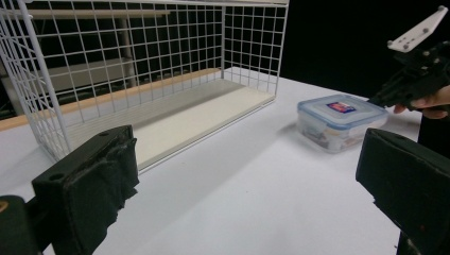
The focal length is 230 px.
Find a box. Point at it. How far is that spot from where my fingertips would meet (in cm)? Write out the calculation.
Where the fingertips would meet: pixel (244, 142), depth ≈ 11.4 cm
Box: pixel (336, 117), depth ≈ 33.1 cm
Ahead = object depth − fingertip depth = 33.1 − 11.4 = 21.7 cm
Right of the fingertips ≈ 15.1 cm
Down from the fingertips ≈ -2.2 cm
Distance = √(ahead² + right² + down²) = √(21.7² + 15.1² + (-2.2)²) = 26.5 cm
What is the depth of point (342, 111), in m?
0.35
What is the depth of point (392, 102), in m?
0.38
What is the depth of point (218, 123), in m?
0.38
